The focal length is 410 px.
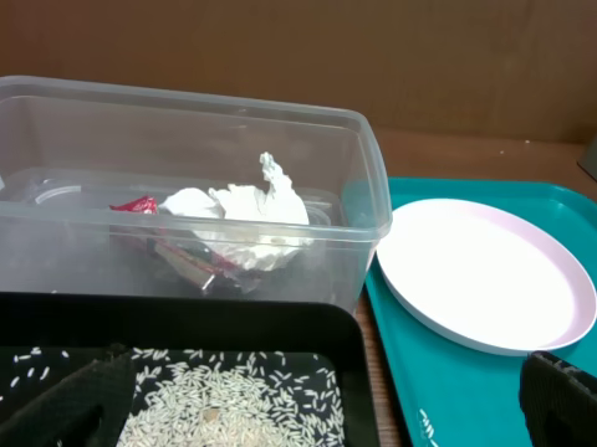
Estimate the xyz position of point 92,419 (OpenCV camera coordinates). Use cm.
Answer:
(-4.1, 4.0, 8.4)

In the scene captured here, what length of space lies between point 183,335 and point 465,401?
0.189m

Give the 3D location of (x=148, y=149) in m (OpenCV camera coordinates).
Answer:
(-0.139, -0.069, 0.388)

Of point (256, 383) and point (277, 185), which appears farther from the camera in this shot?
point (277, 185)

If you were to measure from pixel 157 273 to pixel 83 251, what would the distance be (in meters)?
0.042

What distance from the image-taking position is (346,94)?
1.913 feet

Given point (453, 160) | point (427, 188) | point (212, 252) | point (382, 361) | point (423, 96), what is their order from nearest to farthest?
point (212, 252) → point (382, 361) → point (427, 188) → point (453, 160) → point (423, 96)

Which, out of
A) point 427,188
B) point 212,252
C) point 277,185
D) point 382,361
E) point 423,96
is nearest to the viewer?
point 212,252

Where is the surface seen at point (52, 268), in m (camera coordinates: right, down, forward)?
(-0.147, 0.027, 0.253)

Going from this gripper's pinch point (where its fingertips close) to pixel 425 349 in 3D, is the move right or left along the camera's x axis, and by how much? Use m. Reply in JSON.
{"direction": "right", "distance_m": 0.086}

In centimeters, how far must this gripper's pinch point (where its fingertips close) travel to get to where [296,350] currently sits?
18.9

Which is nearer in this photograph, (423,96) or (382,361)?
(382,361)

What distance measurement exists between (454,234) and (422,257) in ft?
0.182

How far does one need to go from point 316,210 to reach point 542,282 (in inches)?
8.57

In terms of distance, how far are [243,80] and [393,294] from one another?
0.392 m

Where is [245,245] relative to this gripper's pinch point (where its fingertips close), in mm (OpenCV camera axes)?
(-36, -22, 136)

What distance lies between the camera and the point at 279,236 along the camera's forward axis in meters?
0.222

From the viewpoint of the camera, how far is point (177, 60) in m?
0.560

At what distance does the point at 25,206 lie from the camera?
22.2 centimetres

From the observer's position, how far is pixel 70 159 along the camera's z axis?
395mm

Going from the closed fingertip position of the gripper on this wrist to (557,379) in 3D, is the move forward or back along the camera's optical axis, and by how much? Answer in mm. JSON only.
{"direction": "back", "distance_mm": 18}

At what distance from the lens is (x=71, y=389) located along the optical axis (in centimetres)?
7.6

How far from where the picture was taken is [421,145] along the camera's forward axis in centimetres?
56.9

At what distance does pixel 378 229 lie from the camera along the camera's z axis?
228 millimetres

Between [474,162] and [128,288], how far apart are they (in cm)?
46.4

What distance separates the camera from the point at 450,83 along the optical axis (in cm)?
57.1
